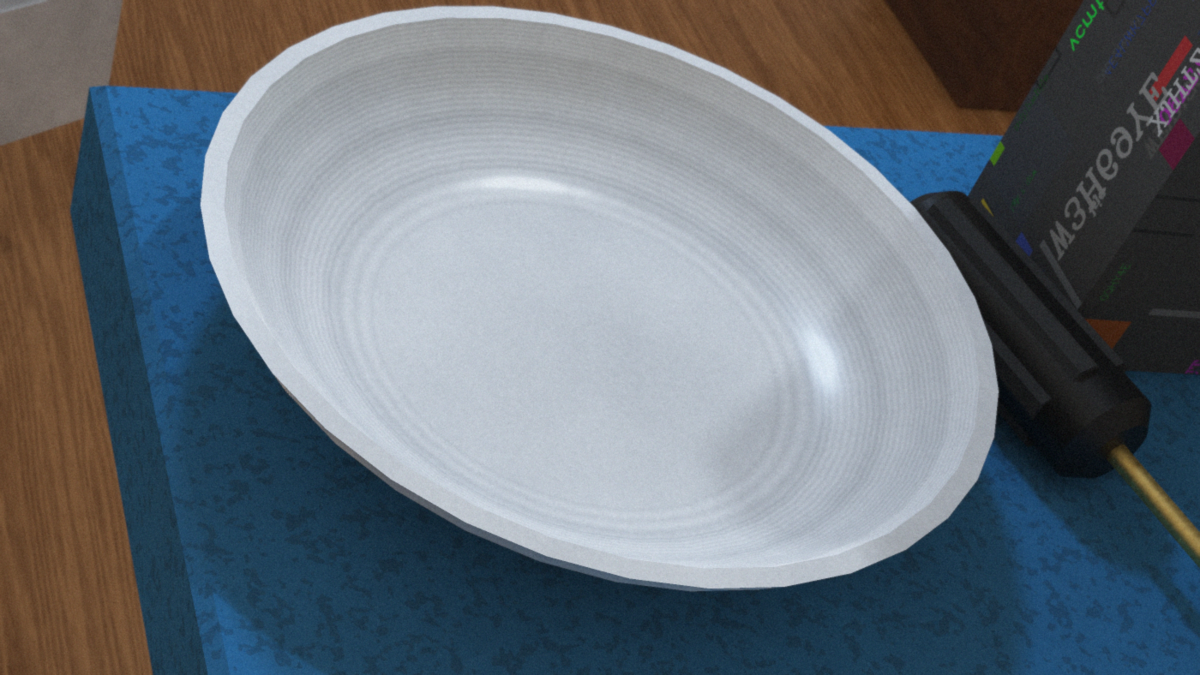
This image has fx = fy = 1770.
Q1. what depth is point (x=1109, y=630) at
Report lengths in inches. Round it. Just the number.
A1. 10

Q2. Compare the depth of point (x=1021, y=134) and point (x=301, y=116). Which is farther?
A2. point (x=1021, y=134)

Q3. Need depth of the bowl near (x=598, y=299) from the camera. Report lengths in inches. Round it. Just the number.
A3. 11

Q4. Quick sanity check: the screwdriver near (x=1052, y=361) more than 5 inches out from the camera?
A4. Yes

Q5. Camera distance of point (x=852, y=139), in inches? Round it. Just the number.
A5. 13

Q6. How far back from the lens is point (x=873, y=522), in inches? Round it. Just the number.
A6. 9

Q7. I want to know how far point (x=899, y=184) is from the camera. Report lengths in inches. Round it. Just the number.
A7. 13

